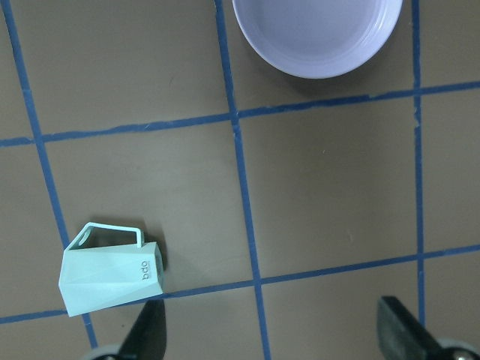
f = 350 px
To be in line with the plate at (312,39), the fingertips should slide 6 cm right.
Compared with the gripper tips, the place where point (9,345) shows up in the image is lower.
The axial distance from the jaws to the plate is 26 cm.
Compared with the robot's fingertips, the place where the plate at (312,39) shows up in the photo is higher.
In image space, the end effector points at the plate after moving up.
